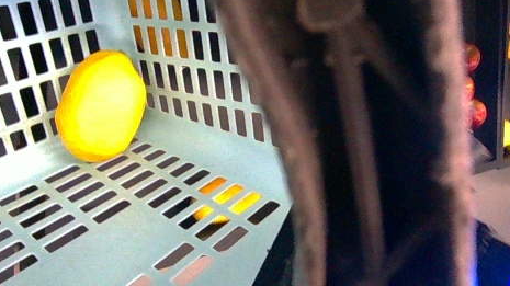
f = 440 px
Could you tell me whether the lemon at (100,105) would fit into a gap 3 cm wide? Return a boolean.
false
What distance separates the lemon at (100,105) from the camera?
Close to 298 mm.
